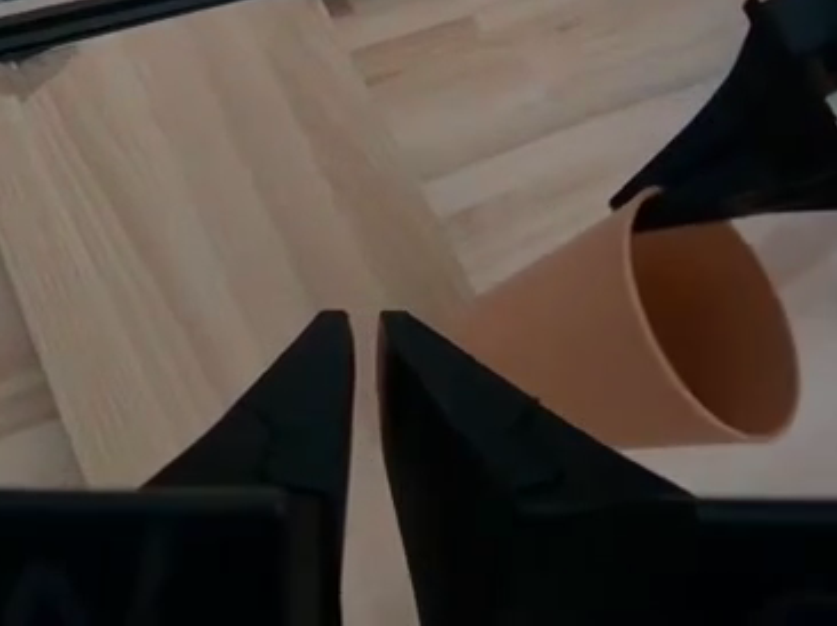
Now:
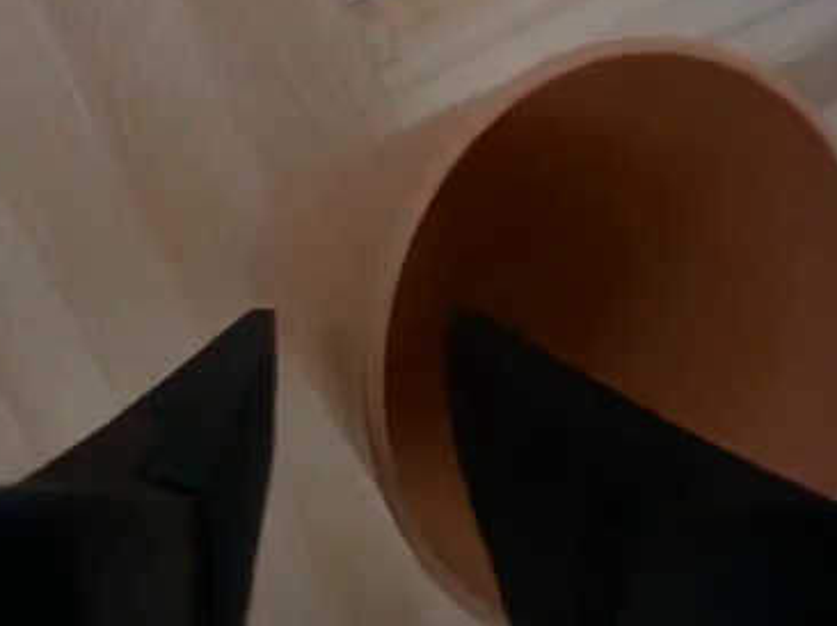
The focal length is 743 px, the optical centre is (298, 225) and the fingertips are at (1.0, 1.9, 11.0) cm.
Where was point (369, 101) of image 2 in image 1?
[451, 276]
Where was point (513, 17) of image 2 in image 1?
[530, 234]
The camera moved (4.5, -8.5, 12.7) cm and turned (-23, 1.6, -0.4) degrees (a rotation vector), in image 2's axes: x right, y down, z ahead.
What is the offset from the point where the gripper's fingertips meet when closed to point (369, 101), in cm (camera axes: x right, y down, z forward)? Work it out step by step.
Match in image 1: (451, 276)
Lens distortion: small
With the camera's turn undone = (451, 276) rotated by (23, -1.6, 0.4) degrees = (438, -30)
Shift in y = -30 − 101 = -131 px
Pixels from centre = -30 − 225 = -255 px
Depth = (focal length × move down − pixels from centre × move ahead) ÷ shift = (743 × (-8.5) − (-255) × 12.7) ÷ (-131) = (-6315.5 − (-3238.5)) ÷ (-131) = -3077 ÷ (-131) = 23.5 cm
Right of the camera = (x − centre x) × depth ÷ focal length = (369 − 298) × 23.5 ÷ 743 = 2.2 cm
Down from the camera = (y − centre y) × depth ÷ focal length = (101 − 225) × 23.5 ÷ 743 = -3.9 cm
From the fingertips = (right, down, depth) − fingertips = (2.2, -3.9, 23.5) − (1.0, 1.9, 11.0) = (1.2, -5.8, 12.5) cm
Between the fingers? no
